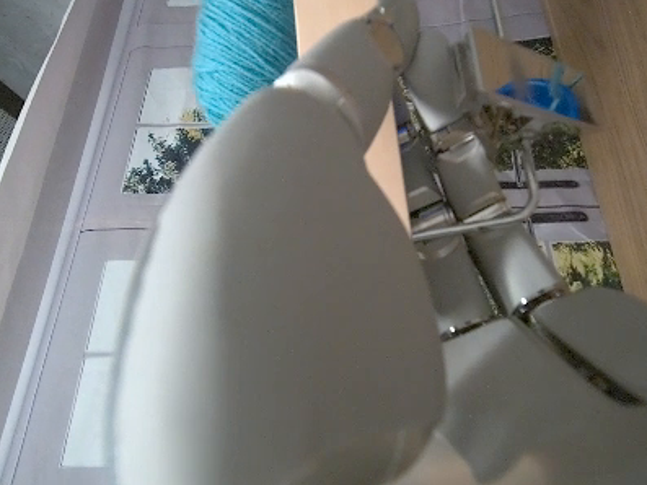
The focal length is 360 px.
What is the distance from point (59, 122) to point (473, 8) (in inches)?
28.73

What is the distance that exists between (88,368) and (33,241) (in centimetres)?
21.8

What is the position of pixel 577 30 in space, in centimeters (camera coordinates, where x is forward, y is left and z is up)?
(50.2, -36.2, 27.7)

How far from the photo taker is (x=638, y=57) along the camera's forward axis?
392 millimetres

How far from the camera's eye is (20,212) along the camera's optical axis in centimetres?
58.1

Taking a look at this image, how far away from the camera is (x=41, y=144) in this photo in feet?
2.060

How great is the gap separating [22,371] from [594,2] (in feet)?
2.837

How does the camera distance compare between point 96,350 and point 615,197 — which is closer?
point 615,197

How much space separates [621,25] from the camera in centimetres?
41.4

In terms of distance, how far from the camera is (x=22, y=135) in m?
0.630

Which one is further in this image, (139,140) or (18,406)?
(139,140)

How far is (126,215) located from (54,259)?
114mm

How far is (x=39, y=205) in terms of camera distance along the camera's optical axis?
588 millimetres

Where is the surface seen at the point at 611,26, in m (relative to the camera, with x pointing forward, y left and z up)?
(0.432, -0.355, 0.243)

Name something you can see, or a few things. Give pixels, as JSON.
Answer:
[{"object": "yarn", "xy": [243, 25]}, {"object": "strip", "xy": [331, 17]}, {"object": "bowl", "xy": [545, 96]}]

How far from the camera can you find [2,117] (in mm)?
1323

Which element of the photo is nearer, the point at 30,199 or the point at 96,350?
the point at 96,350

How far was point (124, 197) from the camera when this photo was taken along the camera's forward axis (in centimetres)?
56.7
